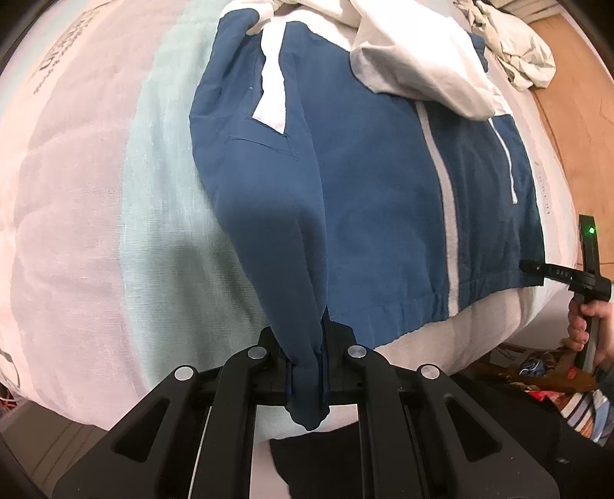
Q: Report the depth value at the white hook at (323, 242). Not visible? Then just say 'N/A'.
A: N/A
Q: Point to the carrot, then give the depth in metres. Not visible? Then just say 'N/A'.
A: N/A
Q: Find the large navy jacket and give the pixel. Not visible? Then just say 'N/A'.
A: (376, 200)
